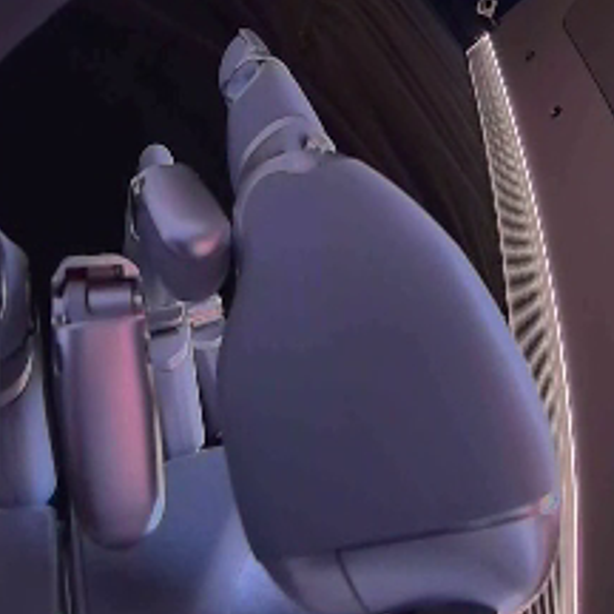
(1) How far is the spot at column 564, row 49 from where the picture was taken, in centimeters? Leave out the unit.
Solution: 179.4
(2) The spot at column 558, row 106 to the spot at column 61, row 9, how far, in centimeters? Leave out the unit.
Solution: 228.8
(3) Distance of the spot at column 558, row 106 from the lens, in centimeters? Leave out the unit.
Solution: 174.9
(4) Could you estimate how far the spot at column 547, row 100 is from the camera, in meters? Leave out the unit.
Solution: 1.827
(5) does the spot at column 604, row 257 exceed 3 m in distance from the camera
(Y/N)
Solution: N
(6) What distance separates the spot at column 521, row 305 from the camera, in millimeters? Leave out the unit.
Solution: 1618
